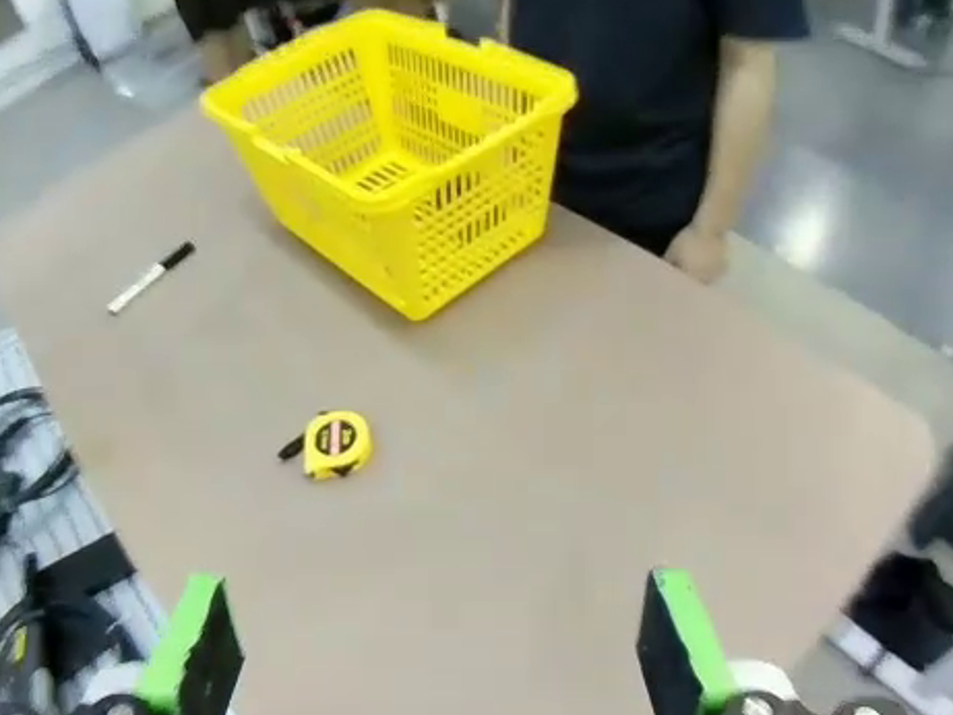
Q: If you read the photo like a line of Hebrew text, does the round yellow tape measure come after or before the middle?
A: after
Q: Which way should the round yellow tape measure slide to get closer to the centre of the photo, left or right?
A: right
